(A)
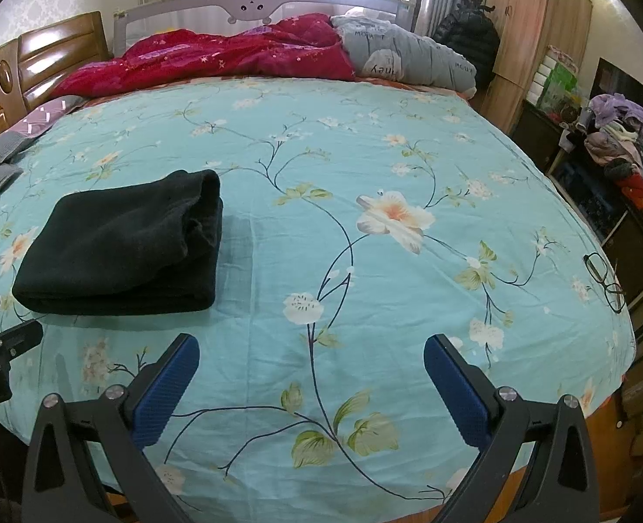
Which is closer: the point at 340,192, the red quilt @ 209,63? The point at 340,192 is nearer the lens.
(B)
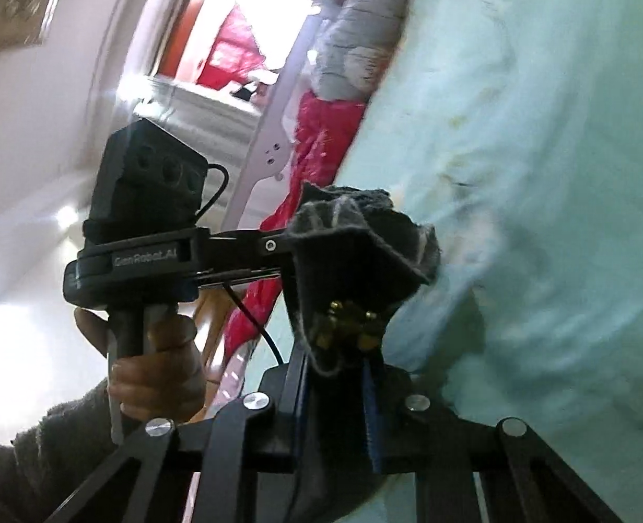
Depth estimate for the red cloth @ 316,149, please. Roughly 41.7 inches from the viewpoint.
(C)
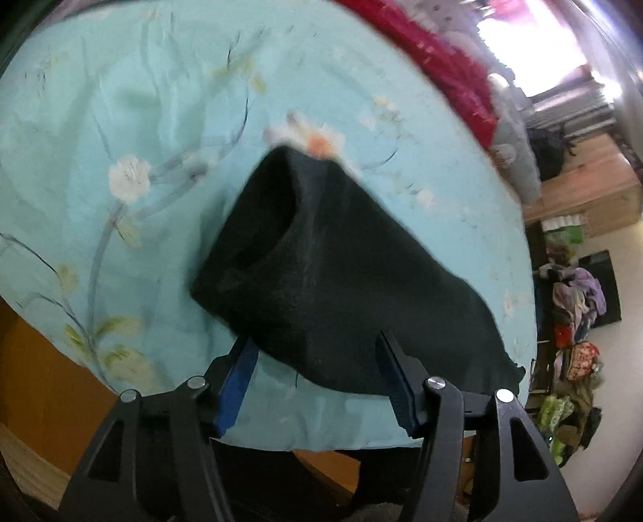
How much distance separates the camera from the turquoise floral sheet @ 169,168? Estimated at 5.1 inches.
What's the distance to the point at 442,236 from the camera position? Looks like 12.4 inches.
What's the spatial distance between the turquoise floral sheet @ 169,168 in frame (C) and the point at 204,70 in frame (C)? Just about 4.8 inches.
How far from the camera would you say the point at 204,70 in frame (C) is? The camera is 6.0 inches from the point at 204,70 in frame (C).
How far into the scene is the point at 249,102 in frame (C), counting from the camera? Depth: 6.8 inches.
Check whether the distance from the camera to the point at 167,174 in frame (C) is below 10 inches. yes
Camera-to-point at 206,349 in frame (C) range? Its depth is about 5.1 inches.
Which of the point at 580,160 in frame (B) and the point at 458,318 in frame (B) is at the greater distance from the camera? The point at 458,318 in frame (B), by depth.
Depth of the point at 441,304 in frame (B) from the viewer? The depth is 6.8 inches.
